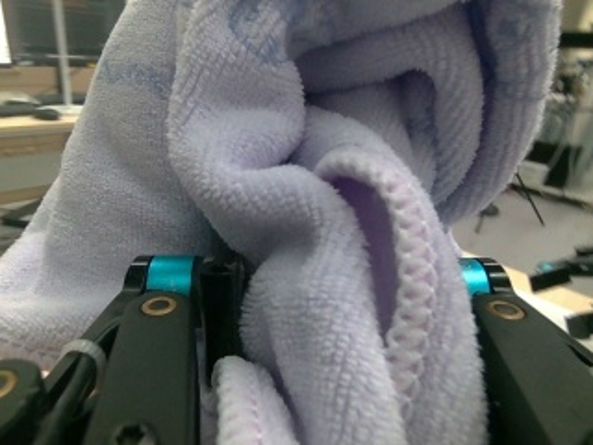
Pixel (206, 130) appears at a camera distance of 7.5 centimeters.
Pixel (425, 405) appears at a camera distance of 6.2 centimeters.
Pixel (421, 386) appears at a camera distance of 6.3 centimeters.
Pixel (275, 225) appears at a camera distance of 7.2 centimeters.
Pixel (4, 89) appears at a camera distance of 157.6 centimeters.
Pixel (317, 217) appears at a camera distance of 6.9 centimeters.
